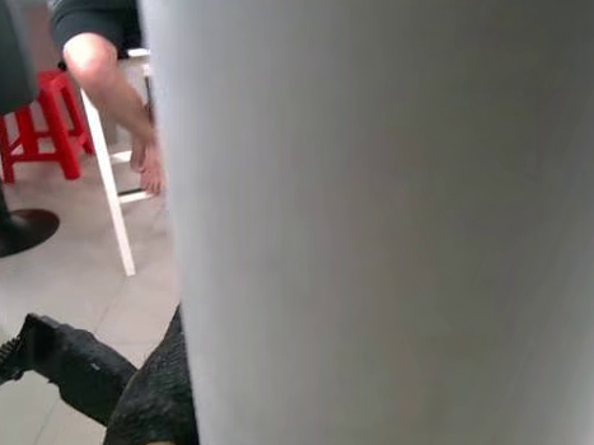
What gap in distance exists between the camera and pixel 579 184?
0.04 metres

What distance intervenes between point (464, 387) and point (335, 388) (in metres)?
0.01

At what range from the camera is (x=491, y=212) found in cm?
4.3

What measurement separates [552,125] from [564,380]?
26 millimetres

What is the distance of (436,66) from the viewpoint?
0.04 metres

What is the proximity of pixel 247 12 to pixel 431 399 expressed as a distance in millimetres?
40

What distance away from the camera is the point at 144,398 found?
66mm

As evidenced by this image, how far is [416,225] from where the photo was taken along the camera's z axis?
0.04 m

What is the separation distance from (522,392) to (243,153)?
35mm

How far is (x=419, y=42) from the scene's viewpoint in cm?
3.9

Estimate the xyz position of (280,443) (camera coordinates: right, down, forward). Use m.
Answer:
(-0.002, 0.025, 0.057)

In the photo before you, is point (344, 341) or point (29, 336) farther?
point (29, 336)

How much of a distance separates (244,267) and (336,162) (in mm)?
16

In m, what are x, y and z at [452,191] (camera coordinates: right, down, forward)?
(0.013, -0.003, 0.042)

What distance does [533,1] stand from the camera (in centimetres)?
3.8

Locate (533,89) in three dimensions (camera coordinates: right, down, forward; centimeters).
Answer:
(1.8, -1.0, 3.9)

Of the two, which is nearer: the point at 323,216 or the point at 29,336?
the point at 323,216

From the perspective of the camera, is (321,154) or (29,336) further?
(29,336)

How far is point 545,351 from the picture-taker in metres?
0.05

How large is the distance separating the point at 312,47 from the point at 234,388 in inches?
1.47

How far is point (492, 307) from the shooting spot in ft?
0.15
